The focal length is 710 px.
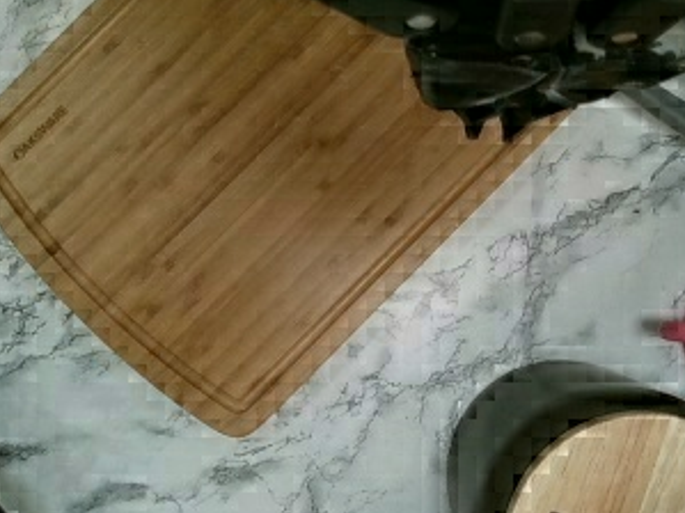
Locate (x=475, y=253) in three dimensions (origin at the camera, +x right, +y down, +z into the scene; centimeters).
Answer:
(9.7, -0.2, 51.0)

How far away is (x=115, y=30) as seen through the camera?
1.673 feet

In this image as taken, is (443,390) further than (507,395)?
Yes

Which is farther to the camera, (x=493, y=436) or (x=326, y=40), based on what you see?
(x=326, y=40)

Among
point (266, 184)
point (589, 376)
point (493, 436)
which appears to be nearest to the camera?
point (493, 436)

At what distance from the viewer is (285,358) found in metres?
0.500

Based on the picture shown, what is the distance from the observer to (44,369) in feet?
1.669

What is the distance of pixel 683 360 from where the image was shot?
0.502 metres

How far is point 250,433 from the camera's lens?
507mm

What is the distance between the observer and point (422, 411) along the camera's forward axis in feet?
1.668

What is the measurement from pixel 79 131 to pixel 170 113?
2.60 inches

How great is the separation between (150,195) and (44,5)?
0.159 metres

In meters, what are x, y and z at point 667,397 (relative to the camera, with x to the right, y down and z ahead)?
(0.175, 0.076, 0.377)

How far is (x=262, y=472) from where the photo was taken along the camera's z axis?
1.672ft

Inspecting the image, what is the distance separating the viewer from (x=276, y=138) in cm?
50.1

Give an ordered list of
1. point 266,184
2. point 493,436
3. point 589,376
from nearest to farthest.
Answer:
point 493,436 → point 589,376 → point 266,184

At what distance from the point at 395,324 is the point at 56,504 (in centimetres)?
27.0

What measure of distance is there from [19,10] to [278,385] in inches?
12.93

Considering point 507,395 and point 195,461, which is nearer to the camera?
point 507,395

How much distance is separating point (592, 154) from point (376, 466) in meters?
0.274

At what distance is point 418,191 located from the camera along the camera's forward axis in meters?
0.496

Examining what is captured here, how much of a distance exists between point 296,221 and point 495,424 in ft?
0.638

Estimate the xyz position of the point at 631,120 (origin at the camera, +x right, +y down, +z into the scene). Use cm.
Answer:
(21.0, -9.9, 50.7)
